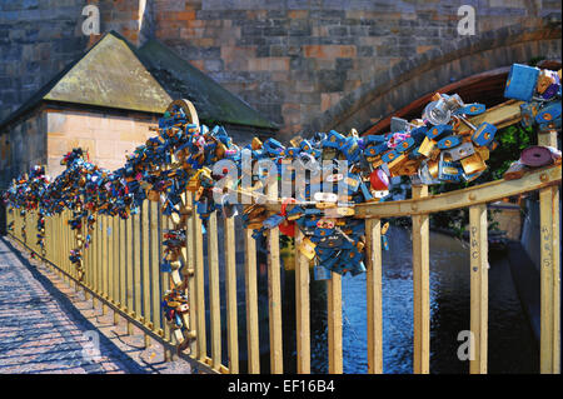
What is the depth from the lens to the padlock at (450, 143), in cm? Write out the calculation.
Edges: (436, 146), (461, 138)
Physical size parallel to the image plane ~ 7.6 cm
Size in pixels = sqrt((461 - 436)**2 + (146 - 138)**2) = 26 px
Focal length ~ 470 px
Distance = focal length * physical size / size in pixels = 470 * 7.6 / 26 = 137.4 cm
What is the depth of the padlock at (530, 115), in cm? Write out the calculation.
Edges: (529, 101), (529, 127)
Physical size parallel to the image plane ~ 6.5 cm
Size in pixels = 127 - 101 = 26 px
Distance = focal length * physical size / size in pixels = 470 * 6.5 / 26 = 117.5 cm
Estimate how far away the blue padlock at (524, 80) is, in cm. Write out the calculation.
Edges: (525, 64), (517, 100)
Physical size parallel to the image plane ~ 9.3 cm
Size in pixels = sqrt((525 - 517)**2 + (100 - 64)**2) = 37 px
Distance = focal length * physical size / size in pixels = 470 * 9.3 / 37 = 118.1 cm
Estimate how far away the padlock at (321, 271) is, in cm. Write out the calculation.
Edges: (313, 272), (330, 272)
Physical size parallel to the image plane ~ 6.5 cm
Size in pixels = 330 - 313 = 17 px
Distance = focal length * physical size / size in pixels = 470 * 6.5 / 17 = 179.7 cm
